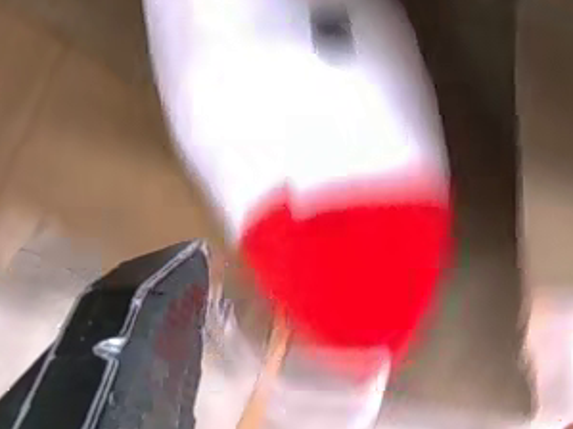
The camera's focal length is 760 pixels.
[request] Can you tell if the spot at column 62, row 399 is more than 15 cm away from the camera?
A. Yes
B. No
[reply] B
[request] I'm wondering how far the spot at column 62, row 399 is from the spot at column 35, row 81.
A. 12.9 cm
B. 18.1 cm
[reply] A
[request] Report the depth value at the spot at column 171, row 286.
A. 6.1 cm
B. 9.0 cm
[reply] B
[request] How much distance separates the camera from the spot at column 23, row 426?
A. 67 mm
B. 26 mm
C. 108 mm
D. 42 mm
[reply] A
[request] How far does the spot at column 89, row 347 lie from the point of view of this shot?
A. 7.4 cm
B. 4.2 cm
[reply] A
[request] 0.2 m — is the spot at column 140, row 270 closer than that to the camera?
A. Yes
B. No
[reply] A
